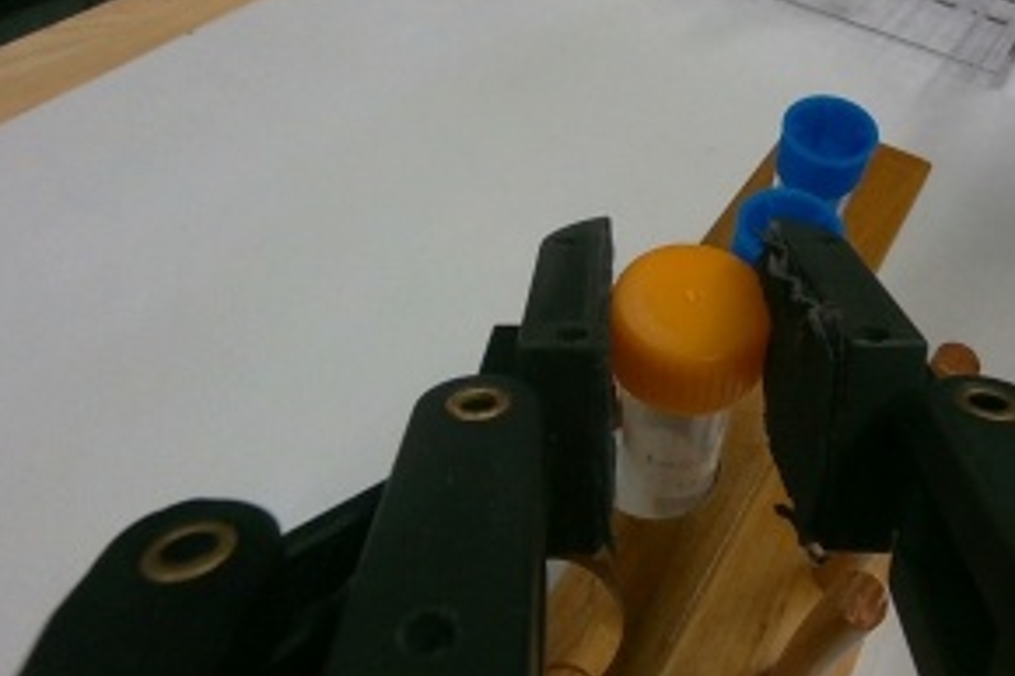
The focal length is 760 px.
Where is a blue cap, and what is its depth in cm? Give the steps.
Position in the image: (831, 127)
Edge pixels: (783, 130), (865, 160)
Size in the image = sqrt((865 - 783)^2 + (160 - 130)^2) = 87 px
Actual size: about 1.5 cm
Distance from the camera = focal length * actual size / size in the image = 760 * 1.5 / 87 = 13.1 cm
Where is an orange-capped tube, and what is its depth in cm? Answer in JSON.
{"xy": [691, 320], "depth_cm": 9.0}
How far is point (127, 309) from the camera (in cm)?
25.0
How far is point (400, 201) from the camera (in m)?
0.290
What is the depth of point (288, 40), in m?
0.364
